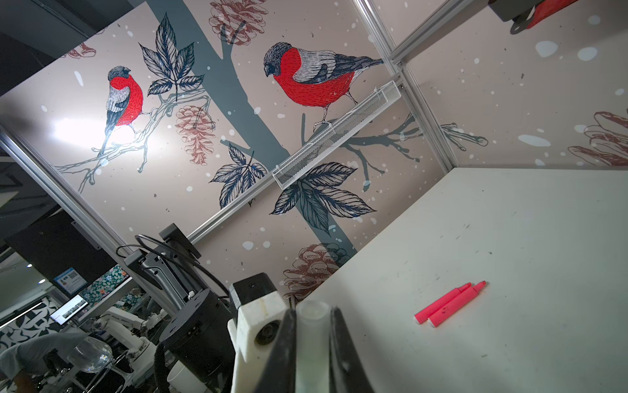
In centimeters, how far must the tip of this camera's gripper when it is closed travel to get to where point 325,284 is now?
65.4

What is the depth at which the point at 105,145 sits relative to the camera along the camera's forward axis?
630 mm

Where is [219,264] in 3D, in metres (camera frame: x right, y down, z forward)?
(-0.310, 0.221, 0.728)

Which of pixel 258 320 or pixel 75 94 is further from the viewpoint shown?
pixel 75 94

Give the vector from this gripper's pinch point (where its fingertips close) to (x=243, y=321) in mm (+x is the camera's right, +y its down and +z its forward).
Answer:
(-43, 26, 46)

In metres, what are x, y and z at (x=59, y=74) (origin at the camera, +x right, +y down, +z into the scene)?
(-0.682, -0.299, 0.591)

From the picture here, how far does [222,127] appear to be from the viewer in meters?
0.687

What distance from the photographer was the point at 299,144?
73.7cm

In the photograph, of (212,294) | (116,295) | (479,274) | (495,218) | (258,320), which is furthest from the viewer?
(116,295)

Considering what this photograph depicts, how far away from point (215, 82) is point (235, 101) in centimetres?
7.7

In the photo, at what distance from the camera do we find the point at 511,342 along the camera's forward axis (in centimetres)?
31.3

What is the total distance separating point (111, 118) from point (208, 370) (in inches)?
28.56

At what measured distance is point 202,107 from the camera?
0.670 metres

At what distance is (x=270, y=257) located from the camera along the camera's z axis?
75.7 centimetres

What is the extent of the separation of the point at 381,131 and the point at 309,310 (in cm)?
77.5

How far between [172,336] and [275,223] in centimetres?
54.9

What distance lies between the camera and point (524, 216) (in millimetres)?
454

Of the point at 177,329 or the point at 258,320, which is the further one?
the point at 177,329

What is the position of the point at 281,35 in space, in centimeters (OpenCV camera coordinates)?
(-10.0, -46.2, 68.8)

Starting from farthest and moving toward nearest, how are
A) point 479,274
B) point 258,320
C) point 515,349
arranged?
point 479,274, point 515,349, point 258,320

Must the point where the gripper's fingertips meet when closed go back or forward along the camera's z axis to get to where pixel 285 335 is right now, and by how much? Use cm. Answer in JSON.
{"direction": "back", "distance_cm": 1.9}

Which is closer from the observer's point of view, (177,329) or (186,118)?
(177,329)

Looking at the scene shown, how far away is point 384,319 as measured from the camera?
47.1cm

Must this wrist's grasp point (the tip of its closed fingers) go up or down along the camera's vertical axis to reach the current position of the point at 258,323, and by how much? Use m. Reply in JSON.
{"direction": "down", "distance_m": 0.026}

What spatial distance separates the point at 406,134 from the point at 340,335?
830 millimetres

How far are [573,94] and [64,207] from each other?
1.228 metres

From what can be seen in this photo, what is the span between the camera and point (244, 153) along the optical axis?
70.7 centimetres
